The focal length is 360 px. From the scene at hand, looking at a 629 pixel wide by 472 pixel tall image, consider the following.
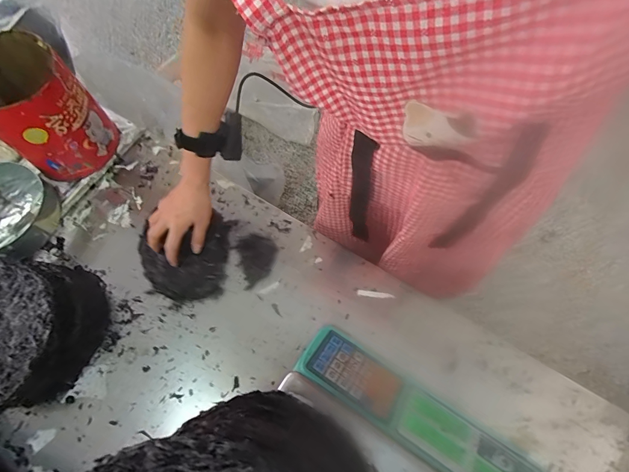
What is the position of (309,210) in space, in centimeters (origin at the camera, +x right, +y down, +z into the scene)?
(-2.4, -9.5, 135.4)

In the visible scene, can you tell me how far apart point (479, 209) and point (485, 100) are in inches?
9.00

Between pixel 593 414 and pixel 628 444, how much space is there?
0.156 feet

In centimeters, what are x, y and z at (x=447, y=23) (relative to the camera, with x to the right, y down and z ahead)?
(7.7, -12.4, 21.8)

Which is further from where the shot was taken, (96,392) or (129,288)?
(129,288)

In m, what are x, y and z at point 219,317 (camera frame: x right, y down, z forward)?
(-0.151, 0.130, 0.570)

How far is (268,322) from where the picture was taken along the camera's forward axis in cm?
56.8

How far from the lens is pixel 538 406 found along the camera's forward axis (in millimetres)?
525

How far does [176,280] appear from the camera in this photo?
22.08 inches

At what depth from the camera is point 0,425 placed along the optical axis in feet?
1.667

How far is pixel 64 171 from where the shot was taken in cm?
62.3

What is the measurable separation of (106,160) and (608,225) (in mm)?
1533

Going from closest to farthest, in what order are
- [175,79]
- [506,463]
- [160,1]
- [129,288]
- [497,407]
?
[506,463] < [497,407] < [129,288] < [175,79] < [160,1]

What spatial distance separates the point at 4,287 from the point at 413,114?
588mm

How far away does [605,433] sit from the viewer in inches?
19.99

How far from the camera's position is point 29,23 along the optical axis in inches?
29.60

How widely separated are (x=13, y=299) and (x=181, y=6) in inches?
71.77

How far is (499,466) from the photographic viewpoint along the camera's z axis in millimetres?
450

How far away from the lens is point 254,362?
0.544 m

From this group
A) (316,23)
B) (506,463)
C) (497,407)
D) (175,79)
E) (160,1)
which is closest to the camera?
(316,23)

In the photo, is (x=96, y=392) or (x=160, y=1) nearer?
(x=96, y=392)

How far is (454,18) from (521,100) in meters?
0.067

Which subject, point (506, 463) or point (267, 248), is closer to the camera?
point (506, 463)
